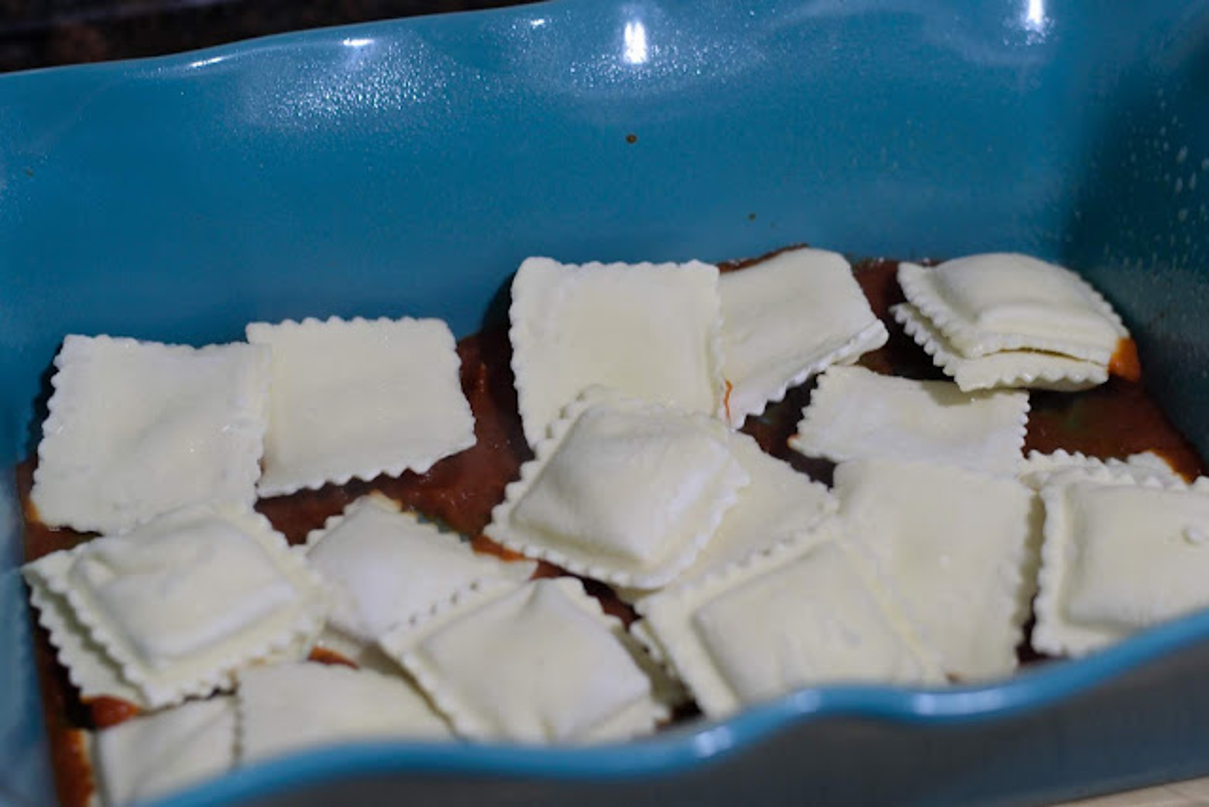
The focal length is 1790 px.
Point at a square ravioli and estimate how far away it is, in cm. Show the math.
Position in the image: (786, 626)
Opposite edges: (639, 634), (907, 622)
Size in pixels = √((907 - 639)² + (634 - 622)²) = 268 px
True size ≈ 5.3 cm
Depth = focal length · true size / size in pixels = 1790 · 5.3 / 268 = 35.4 cm
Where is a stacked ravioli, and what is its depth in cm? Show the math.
Position in the image: (1013, 324)
Opposite edges: (907, 299), (1136, 354)
Size in pixels = √((1136 - 907)² + (354 - 299)²) = 236 px
True size ≈ 5.5 cm
Depth = focal length · true size / size in pixels = 1790 · 5.5 / 236 = 41.7 cm
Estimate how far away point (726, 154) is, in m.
0.442
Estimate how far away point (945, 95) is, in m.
0.442
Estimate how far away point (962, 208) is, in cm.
45.7
